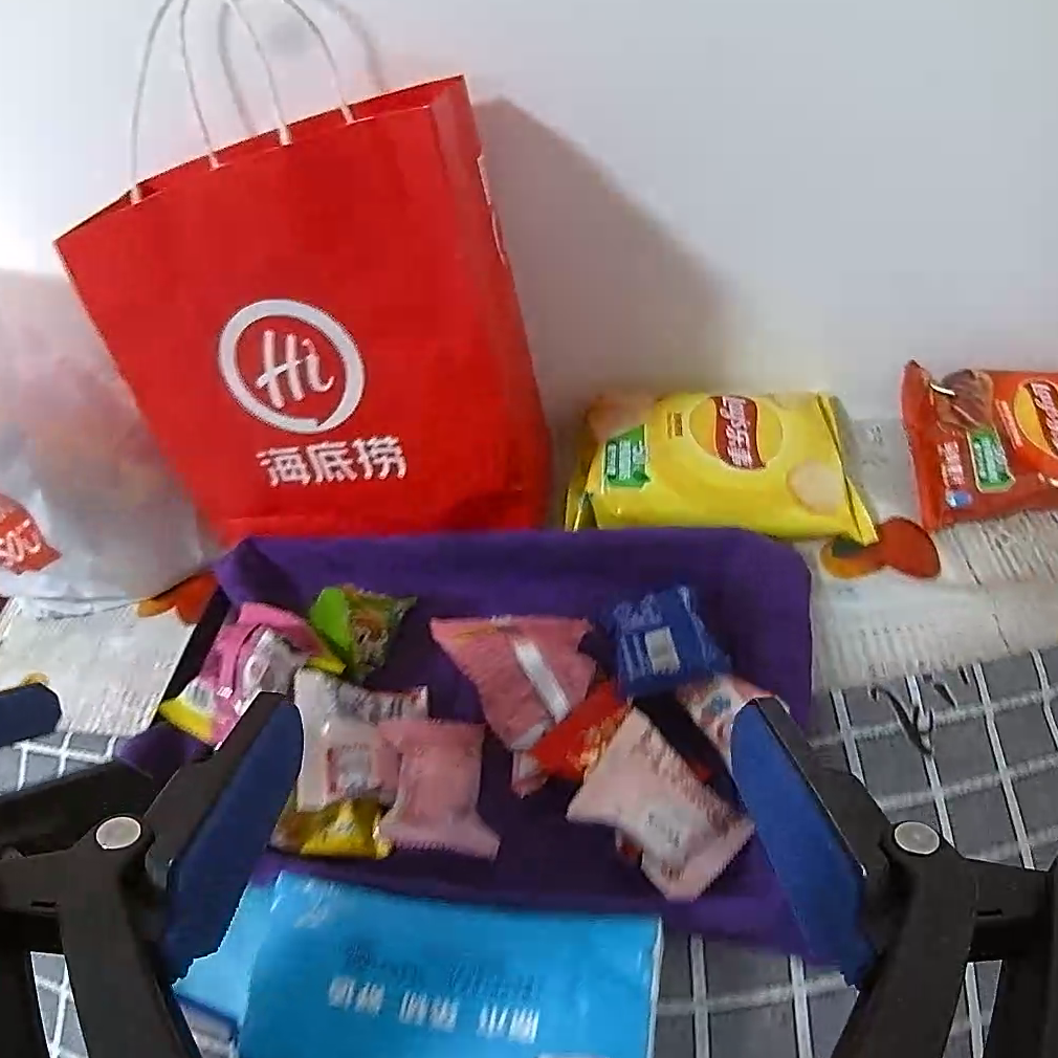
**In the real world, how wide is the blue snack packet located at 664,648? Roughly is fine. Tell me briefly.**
Somewhere near 4 centimeters.

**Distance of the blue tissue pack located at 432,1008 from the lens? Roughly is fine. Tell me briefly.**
Somewhere near 18 centimeters.

